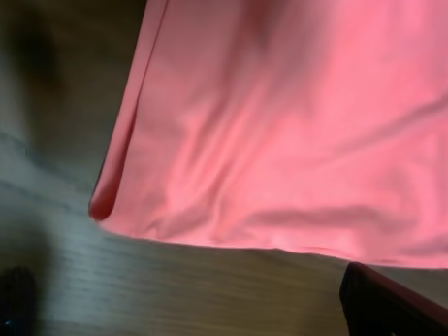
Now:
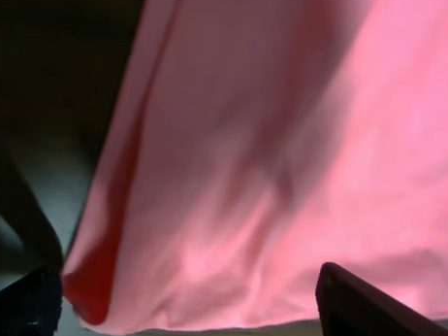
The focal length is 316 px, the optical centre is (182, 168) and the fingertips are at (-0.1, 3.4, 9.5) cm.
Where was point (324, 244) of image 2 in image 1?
[271, 192]
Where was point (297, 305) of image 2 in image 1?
[250, 234]
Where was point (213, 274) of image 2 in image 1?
[188, 207]
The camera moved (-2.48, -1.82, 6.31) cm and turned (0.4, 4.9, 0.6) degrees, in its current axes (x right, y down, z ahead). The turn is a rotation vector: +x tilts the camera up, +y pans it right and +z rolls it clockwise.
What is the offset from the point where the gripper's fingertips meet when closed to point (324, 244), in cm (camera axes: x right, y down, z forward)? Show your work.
In image 1: (271, 192)
Lens distortion: small
Without the rotation = (271, 192) rotated by (-0.4, -4.9, -0.6) degrees = (243, 193)
Disparity in x = 243 - 324 = -81 px
Pixels from centre = 243 - 182 = 61 px
Depth = (focal length * move right - pixels from centre * move ahead) / disparity = (316 * (-2.48) - 61 * 6.31) / (-81) = (-783.68 - 384.91) / (-81) = -1168.59 / (-81) = 14.4 cm
Right of the camera = (x - centre x) * depth / focal length = (324 - 182) * 14.4 / 316 = 6.5 cm
Down from the camera = (y - centre y) * depth / focal length = (244 - 168) * 14.4 / 316 = 3.5 cm
Offset = (right, down, depth) - fingertips = (6.5, 3.5, 14.4) - (-0.1, 3.4, 9.5) = (6.6, 0.1, 4.9) cm
Would the fingertips close on that exact spot? no
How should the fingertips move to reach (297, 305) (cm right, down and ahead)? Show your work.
In image 1: (250, 234)
Lens distortion: small
Without the rotation = (250, 234) rotated by (-0.4, -4.9, -0.6) degrees = (223, 235)
Disparity in x = 223 - 297 = -74 px
Pixels from centre = 223 - 182 = 41 px
Depth = (focal length * move right - pixels from centre * move ahead) / disparity = (316 * (-2.48) - 41 * 6.31) / (-74) = (-783.68 - 258.71) / (-74) = -1042.39 / (-74) = 14.1 cm
Right of the camera = (x - centre x) * depth / focal length = (297 - 182) * 14.1 / 316 = 5.1 cm
Down from the camera = (y - centre y) * depth / focal length = (305 - 168) * 14.1 / 316 = 6.1 cm
Offset = (right, down, depth) - fingertips = (5.1, 6.1, 14.1) - (-0.1, 3.4, 9.5) = (5.2, 2.7, 4.6) cm
Would the fingertips close on that exact spot? no
